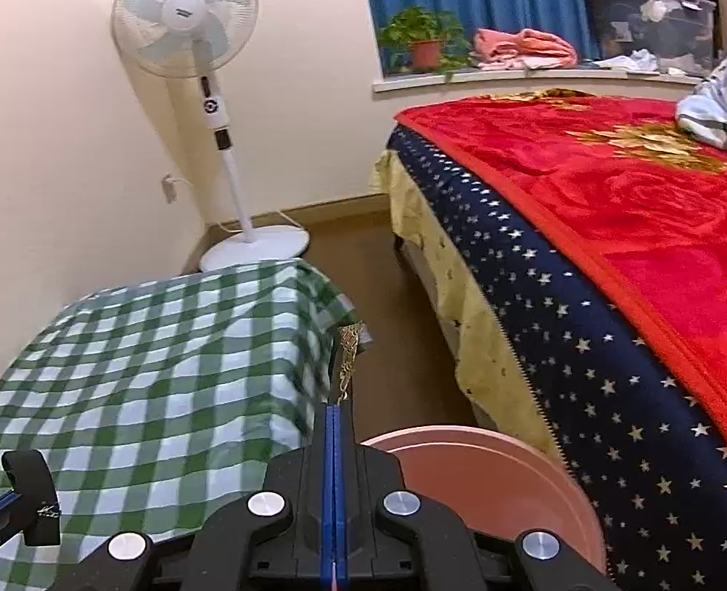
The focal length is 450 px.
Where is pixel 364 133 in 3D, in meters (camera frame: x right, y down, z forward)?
(0.010, -0.596, 1.568)

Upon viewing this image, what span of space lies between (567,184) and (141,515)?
20.41 inches

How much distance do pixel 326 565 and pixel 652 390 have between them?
23.2 cm

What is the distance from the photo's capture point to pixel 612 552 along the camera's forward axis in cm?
23.2

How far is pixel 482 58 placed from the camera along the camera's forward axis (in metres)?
1.618

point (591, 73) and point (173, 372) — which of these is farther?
point (591, 73)

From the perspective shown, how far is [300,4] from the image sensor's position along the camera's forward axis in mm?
1297

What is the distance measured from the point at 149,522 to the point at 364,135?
59.19 inches

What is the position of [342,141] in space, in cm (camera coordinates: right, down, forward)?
(-7.0, -56.6, 157.0)

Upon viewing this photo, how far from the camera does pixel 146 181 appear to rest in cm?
117.0

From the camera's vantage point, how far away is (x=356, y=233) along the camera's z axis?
1.595m

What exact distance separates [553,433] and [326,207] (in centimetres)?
144.8

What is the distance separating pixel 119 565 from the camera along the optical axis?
0.183 feet

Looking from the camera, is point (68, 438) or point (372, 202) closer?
point (68, 438)

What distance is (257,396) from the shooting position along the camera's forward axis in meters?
0.411

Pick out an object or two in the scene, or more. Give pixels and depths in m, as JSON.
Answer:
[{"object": "bed", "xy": [695, 298], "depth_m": 0.243}, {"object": "pink bin", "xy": [485, 457], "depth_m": 0.361}]

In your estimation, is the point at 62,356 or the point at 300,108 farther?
the point at 300,108

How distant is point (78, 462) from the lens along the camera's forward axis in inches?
14.26
